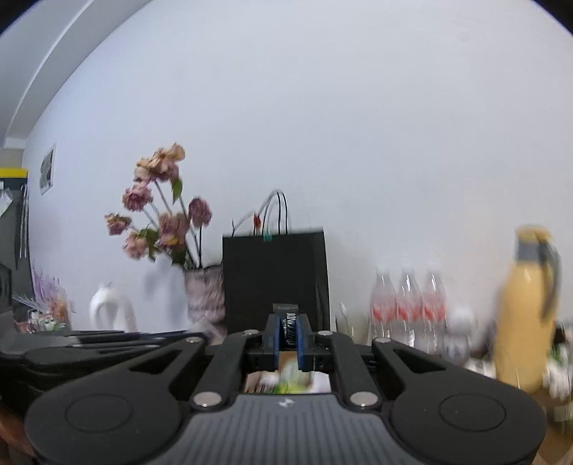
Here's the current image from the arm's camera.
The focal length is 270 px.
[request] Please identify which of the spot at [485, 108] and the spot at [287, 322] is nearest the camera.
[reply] That's the spot at [287, 322].
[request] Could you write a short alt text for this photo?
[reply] Black gripper fingers facing assorted household items by a pale wall.
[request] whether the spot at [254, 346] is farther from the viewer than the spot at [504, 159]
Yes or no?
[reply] No.
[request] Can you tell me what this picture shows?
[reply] A black gripper is in front of a cluttered surface with a vase of flowers, a bag with handles, clear bottles and a jug, all against a plain pale wall.
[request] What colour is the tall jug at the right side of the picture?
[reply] Yellow-orange
